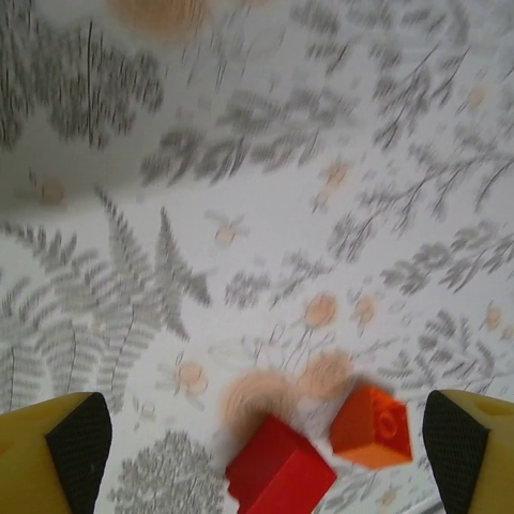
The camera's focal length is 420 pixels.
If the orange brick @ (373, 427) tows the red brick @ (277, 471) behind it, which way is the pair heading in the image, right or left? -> right
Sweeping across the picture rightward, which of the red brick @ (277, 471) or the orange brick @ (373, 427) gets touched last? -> the orange brick
